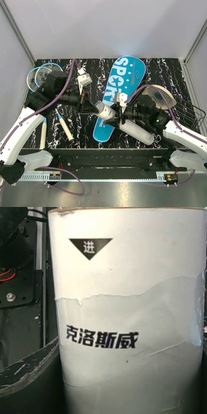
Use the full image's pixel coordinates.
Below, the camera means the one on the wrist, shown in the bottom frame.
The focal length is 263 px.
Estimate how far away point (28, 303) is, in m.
0.42
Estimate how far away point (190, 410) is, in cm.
9.9
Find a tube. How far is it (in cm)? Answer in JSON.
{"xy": [128, 308], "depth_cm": 7.8}
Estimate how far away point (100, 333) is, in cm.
8.1
